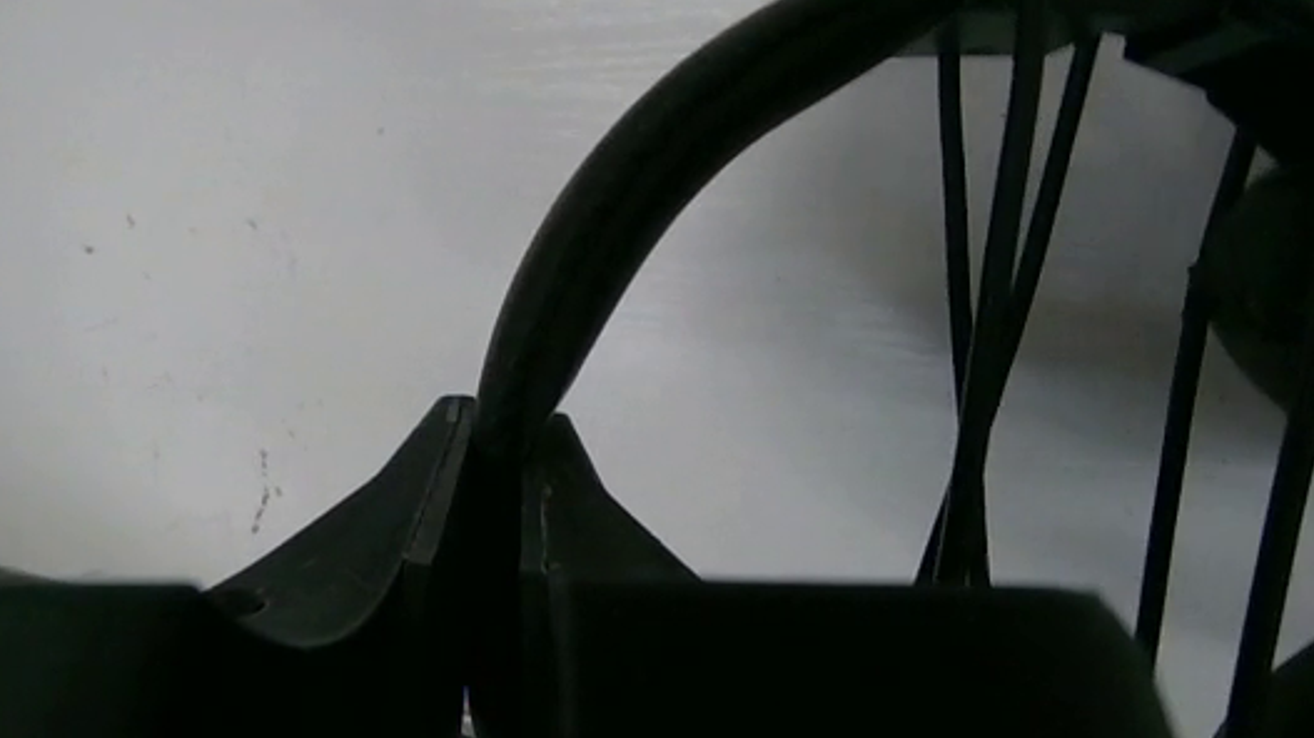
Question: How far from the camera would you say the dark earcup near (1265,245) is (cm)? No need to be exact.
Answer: approximately 13 centimeters

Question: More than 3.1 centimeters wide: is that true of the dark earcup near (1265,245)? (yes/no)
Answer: no

